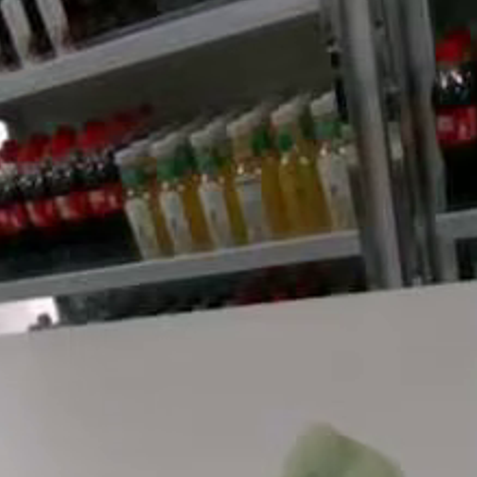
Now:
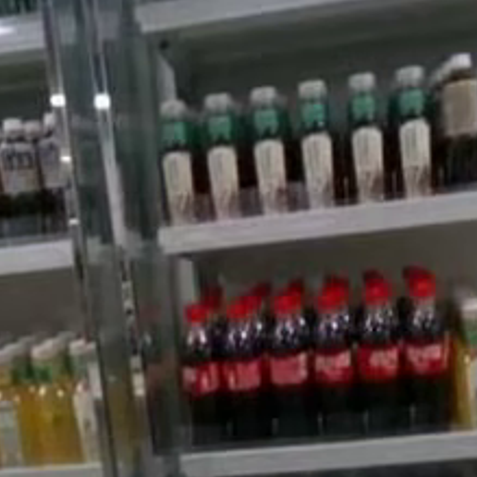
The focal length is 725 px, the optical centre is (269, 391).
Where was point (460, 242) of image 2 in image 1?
out of view
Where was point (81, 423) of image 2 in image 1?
[327, 190]
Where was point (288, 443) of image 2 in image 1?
out of view
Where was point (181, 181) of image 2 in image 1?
out of view
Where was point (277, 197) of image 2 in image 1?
out of view
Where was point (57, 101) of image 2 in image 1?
out of view
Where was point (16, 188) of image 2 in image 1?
out of view
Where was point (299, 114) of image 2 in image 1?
out of view
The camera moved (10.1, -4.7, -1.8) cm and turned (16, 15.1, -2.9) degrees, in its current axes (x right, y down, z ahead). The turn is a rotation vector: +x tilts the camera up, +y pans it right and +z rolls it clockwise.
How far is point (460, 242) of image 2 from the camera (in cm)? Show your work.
Match in image 1: out of view, so can't triangulate
Depth ~ 140.0 cm
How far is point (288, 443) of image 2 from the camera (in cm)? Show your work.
Match in image 1: out of view, so can't triangulate
Depth ~ 115.0 cm
